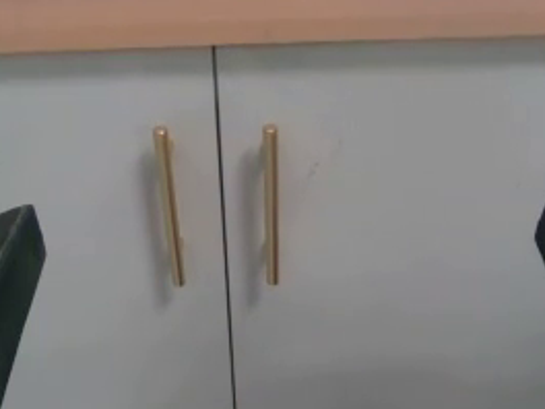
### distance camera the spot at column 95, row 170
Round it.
Roughly 52 centimeters from the viewpoint.

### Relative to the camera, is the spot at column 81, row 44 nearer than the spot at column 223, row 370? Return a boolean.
true

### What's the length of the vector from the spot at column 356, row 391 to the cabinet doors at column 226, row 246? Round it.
Around 23 centimeters, point to point.

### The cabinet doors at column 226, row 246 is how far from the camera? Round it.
I'd say 57 centimeters.

